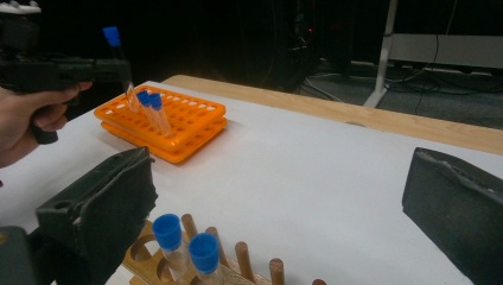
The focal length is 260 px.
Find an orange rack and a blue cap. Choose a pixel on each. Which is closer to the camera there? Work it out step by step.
Orange rack: at (195, 114), depth: about 42.2 cm
Blue cap: at (203, 246), depth: about 14.2 cm
Depths: 14.2 < 42.2
Answer: blue cap
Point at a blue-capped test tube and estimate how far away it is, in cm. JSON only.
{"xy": [159, 115], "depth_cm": 35.5}
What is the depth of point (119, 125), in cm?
44.1
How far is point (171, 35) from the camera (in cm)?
151.5
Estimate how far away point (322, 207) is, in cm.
30.0
